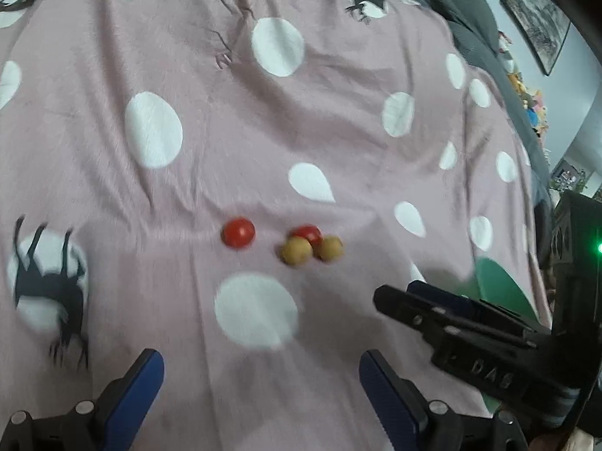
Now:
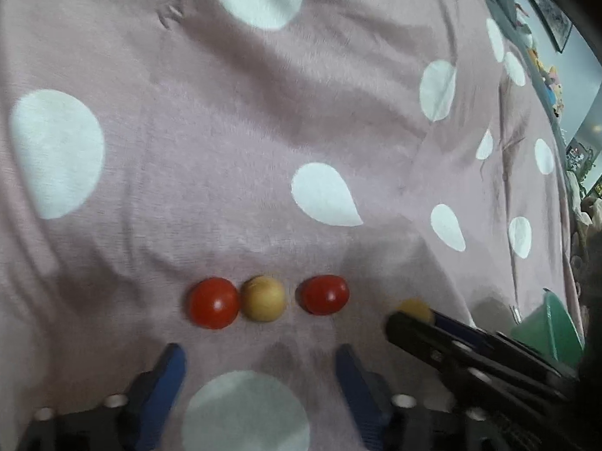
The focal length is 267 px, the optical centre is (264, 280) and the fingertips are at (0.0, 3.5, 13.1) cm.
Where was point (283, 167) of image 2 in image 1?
[284, 163]
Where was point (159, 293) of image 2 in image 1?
[206, 224]
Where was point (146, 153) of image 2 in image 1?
[206, 142]
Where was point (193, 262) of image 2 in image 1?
[230, 207]
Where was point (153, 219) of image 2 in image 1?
[209, 179]
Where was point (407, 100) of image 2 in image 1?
[372, 122]
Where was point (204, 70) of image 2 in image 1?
[240, 98]
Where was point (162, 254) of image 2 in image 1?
[212, 200]
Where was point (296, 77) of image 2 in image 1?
[295, 107]
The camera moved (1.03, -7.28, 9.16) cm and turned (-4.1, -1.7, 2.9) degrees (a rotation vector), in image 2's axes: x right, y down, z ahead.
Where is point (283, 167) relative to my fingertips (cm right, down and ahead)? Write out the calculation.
Match in image 1: (284, 163)
Lens distortion: too large to triangulate
Depth ≈ 18.6 cm
Right of the camera ≈ 1.4 cm
Down from the camera ≈ -8.4 cm
Offset = (right, down, depth) - fingertips = (1.4, -8.4, 18.6) - (0.0, 3.5, 13.1) = (1.4, -11.9, 5.5) cm
Is that point where the fingertips would close? no
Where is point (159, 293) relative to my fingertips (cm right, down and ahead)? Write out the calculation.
Match in image 1: (206, 224)
Lens distortion: small
With the camera's turn undone = (206, 224) rotated by (4.1, 1.7, -2.9) degrees = (210, 207)
Shift in y = 207 - 293 = -86 px
Pixels from centre = 207 - 280 = -73 px
Depth = (focal length × move down - pixels from centre × move ahead) / shift = (267 × (-7.28) - (-73) × 9.16) / (-86) = (-1943.76 - (-668.68)) / (-86) = -1275.08 / (-86) = 14.8 cm
Right of the camera ≈ -6.1 cm
Down from the camera ≈ 0.8 cm
Offset = (right, down, depth) - fingertips = (-6.1, 0.8, 14.8) - (0.0, 3.5, 13.1) = (-6.1, -2.7, 1.7) cm
Is that point where the fingertips would close? no
